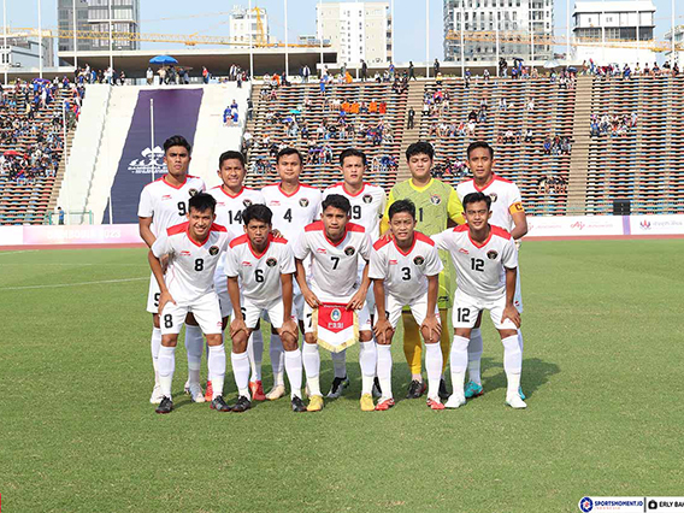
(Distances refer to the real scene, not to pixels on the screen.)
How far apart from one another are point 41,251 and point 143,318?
2092 cm

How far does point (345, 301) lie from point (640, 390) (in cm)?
289

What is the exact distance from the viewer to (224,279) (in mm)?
8376

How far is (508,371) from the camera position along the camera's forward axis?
768cm

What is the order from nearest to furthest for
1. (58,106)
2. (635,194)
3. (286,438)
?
1. (286,438)
2. (635,194)
3. (58,106)

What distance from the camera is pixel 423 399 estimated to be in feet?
26.2

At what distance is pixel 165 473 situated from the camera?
574cm

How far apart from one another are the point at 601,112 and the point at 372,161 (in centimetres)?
1303

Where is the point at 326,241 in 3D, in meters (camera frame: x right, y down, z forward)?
(-0.13, -0.13, 7.62)

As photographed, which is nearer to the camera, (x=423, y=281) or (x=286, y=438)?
(x=286, y=438)

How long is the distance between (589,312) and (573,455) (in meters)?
8.43

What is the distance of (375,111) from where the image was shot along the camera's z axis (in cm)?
5022

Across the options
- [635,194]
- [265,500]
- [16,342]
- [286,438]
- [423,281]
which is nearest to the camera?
[265,500]

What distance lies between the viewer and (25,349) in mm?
11047

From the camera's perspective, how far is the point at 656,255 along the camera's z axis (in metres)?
25.7

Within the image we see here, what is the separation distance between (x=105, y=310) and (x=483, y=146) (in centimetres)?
917

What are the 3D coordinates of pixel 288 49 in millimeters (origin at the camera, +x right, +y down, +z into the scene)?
(-3821, -14721, 62391)

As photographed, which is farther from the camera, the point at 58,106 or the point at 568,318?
the point at 58,106

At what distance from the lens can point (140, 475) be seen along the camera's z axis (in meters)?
5.72

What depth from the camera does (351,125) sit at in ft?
161

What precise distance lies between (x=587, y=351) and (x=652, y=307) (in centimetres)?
455

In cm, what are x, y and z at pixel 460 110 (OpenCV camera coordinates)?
(671, -828, 4966)

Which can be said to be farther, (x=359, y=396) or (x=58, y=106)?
(x=58, y=106)
